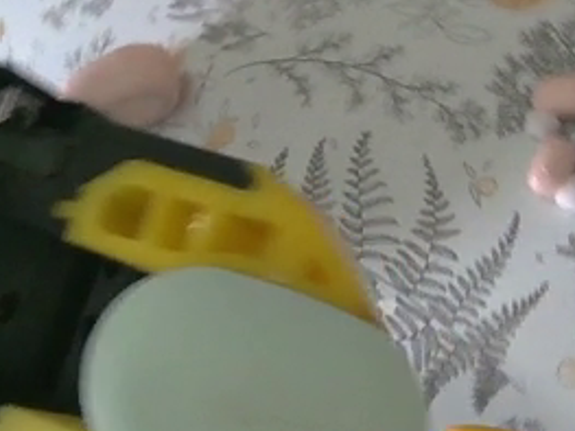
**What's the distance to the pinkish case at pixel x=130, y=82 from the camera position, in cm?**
about 38.3cm

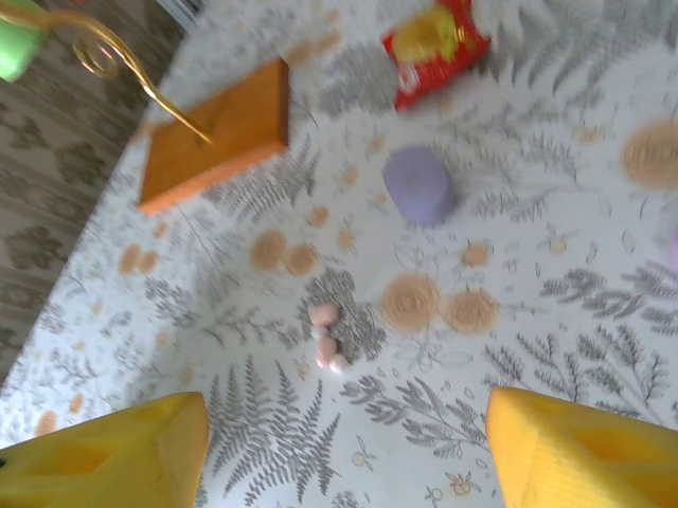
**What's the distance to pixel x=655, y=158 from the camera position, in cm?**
about 23.5cm

